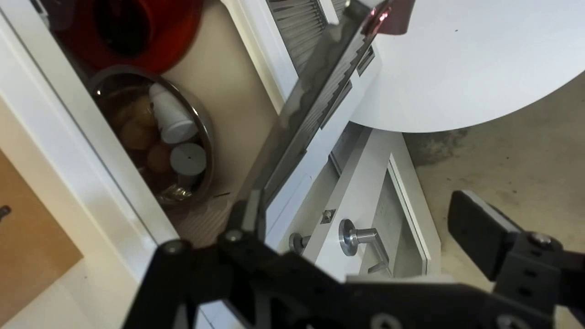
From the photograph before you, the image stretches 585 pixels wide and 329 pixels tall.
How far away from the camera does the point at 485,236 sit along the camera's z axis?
132 millimetres

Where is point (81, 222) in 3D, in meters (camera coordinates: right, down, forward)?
(-0.112, 0.031, 0.179)

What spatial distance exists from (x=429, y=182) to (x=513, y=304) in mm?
1901

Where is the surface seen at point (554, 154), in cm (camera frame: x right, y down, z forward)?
(122.0, -4.5, 155.9)

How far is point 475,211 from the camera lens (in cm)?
14.0

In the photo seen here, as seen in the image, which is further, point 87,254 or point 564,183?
point 564,183

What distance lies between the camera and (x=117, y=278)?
19.4cm

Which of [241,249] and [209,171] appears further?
[209,171]

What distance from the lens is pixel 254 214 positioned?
133mm

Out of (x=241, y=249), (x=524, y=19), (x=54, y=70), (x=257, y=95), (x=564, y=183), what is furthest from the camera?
(x=564, y=183)

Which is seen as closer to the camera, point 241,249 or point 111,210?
point 241,249

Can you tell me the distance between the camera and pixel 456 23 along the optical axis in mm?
780

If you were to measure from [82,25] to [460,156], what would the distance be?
171.9 cm

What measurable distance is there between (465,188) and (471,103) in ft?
3.554

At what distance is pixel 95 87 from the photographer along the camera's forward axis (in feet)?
1.341

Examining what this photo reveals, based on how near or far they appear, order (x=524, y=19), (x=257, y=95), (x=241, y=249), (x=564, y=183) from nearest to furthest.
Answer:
(x=241, y=249) → (x=257, y=95) → (x=524, y=19) → (x=564, y=183)

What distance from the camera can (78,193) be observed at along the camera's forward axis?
17.1 centimetres

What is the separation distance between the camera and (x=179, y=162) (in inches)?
16.64

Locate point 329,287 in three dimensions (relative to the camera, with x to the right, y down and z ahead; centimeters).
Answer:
(1.0, 3.2, 8.6)

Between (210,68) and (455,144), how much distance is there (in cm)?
158.0

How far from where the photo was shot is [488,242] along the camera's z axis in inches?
5.13

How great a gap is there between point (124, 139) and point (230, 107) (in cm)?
14.7

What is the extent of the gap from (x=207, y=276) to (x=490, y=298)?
0.264 feet
